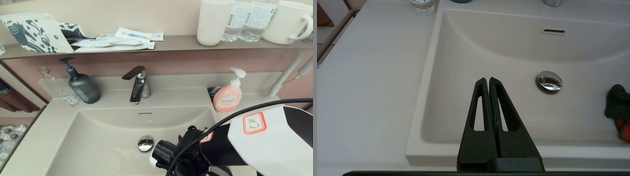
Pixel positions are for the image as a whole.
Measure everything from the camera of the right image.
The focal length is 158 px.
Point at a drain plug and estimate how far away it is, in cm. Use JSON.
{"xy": [548, 81], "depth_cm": 43.1}
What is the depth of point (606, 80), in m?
0.427
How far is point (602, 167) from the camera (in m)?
0.224
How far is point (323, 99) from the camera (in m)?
0.293
